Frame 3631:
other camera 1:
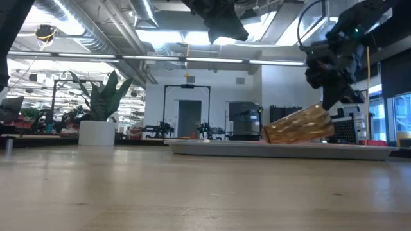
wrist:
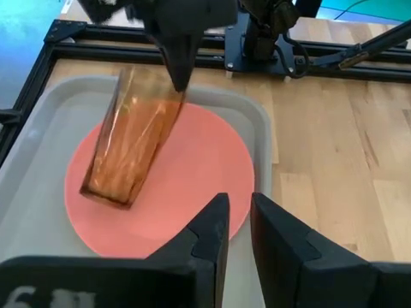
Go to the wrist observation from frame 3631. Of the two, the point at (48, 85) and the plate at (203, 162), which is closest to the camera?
the plate at (203, 162)
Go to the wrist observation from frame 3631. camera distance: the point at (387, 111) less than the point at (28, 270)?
no
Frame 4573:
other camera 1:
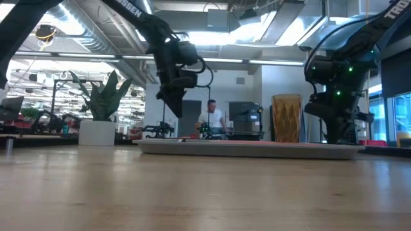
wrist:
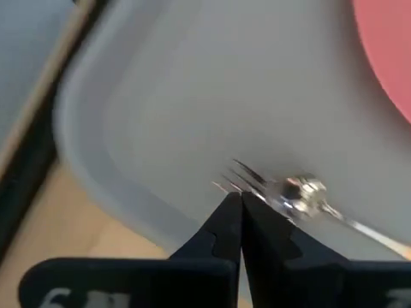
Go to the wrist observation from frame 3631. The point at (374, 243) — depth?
approximately 14.2 in
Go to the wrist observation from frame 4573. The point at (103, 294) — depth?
approximately 1.4 in
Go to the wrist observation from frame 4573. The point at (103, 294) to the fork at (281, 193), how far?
approximately 6.5 in
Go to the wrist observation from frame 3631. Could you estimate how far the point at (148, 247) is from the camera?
approximately 13.0 in
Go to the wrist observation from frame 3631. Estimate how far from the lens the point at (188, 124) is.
approximately 16.8 in
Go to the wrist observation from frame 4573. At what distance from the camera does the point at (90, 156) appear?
approximately 7.6 in
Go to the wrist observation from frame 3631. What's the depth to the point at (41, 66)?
approximately 18.5 in
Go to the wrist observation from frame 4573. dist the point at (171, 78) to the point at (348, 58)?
approximately 4.9 in
